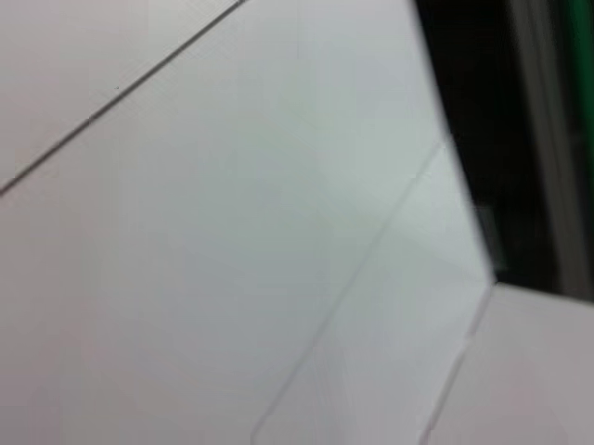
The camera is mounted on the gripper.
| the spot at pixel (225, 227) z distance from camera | 23.6 inches. |
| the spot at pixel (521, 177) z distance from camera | 112.5 inches. |
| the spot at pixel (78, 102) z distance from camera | 18.1 inches. |
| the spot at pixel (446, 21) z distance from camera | 96.1 inches. |
